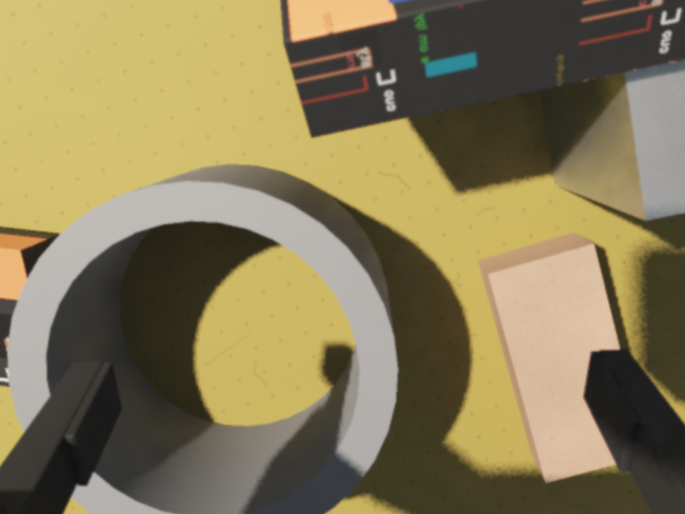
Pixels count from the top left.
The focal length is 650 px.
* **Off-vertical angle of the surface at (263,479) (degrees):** 0
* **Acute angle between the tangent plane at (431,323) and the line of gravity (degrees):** 90
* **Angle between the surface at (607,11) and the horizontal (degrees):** 38
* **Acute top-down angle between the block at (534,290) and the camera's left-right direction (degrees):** 73
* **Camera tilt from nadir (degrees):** 13
